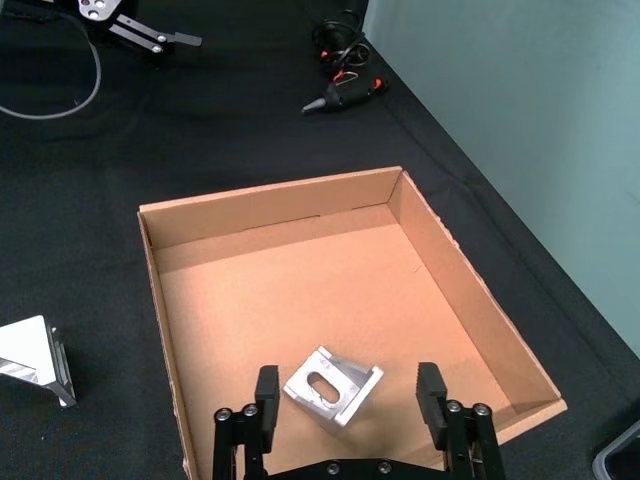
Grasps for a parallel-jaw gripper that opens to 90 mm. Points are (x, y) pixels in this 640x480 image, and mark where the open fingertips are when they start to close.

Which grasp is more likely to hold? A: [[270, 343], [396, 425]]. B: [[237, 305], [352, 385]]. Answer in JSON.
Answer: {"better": "A", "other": "finger_hits_object"}

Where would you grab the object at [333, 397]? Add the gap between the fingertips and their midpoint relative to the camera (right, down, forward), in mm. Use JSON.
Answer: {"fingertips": [[293, 349], [371, 420]], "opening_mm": 63, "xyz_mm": [7, 87, 240]}

